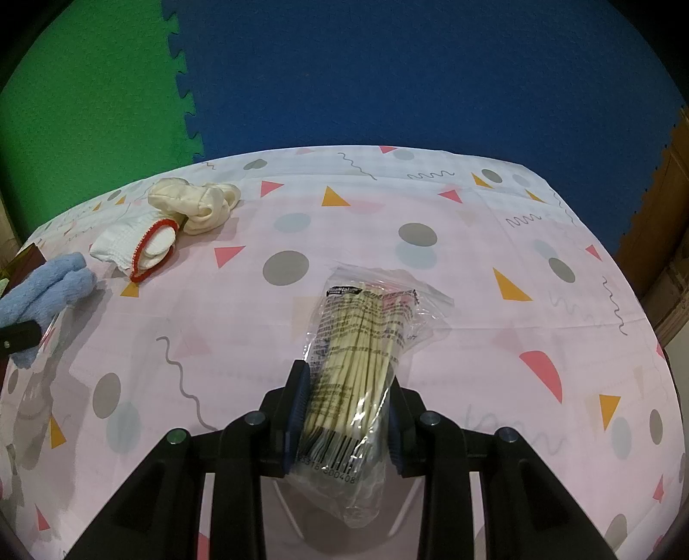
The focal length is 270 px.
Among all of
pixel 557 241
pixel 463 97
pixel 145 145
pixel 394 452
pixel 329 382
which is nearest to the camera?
pixel 394 452

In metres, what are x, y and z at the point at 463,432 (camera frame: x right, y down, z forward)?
(0.040, 0.044, 0.071)

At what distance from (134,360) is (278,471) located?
13.1 centimetres

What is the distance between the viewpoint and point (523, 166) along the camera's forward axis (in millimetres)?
323

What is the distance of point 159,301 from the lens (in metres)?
0.159

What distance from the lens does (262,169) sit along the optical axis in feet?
0.924

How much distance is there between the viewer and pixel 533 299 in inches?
5.99

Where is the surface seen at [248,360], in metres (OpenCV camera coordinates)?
(-0.048, 0.033, 0.131)

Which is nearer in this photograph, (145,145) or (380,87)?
(380,87)

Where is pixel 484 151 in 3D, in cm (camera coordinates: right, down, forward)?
(22.6, -22.7, 32.2)

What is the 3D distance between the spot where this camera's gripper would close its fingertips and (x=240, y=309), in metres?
0.072

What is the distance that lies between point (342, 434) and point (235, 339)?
86 millimetres

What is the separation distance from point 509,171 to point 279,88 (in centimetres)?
35.0

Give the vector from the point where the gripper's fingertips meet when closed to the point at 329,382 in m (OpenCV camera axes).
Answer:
(-0.005, -0.004, -0.032)

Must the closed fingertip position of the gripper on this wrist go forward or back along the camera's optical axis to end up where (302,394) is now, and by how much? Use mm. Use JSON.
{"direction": "back", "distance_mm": 37}

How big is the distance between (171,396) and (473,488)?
0.159 metres

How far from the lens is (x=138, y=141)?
291mm

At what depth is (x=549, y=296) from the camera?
0.154 meters

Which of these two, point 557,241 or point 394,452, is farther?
point 557,241

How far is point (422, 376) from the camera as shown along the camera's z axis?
12.3 cm

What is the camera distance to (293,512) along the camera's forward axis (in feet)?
0.273

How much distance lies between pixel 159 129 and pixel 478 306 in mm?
487

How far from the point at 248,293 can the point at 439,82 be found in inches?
14.20

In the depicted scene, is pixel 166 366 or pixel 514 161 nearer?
pixel 166 366

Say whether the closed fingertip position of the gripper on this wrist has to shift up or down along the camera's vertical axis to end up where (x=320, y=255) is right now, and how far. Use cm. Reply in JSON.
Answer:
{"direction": "up", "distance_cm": 6.5}

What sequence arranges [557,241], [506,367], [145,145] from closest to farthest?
1. [506,367]
2. [557,241]
3. [145,145]

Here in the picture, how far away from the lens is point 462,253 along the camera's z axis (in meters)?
0.183
